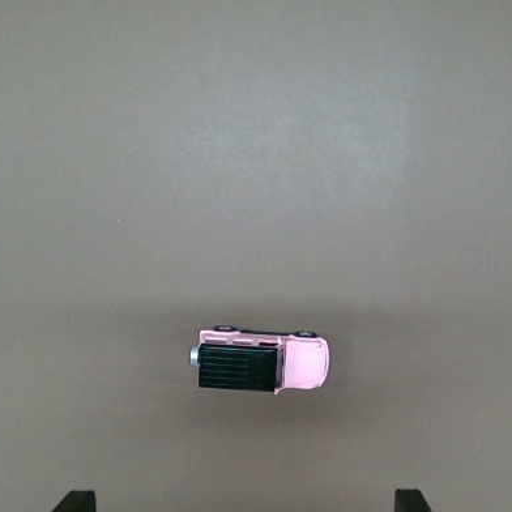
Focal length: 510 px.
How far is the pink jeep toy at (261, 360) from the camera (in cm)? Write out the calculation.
Physical size ≈ 12.9 cm
Edges: (190, 355), (328, 365)
Size in pixels = sqrt((328 - 190)^2 + (365 - 355)^2) = 138 px
Depth = focal length * physical size / size in pixels = 510 * 12.9 / 138 = 47.7 cm
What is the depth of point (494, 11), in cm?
45.6
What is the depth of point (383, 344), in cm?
51.0
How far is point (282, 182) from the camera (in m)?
0.485
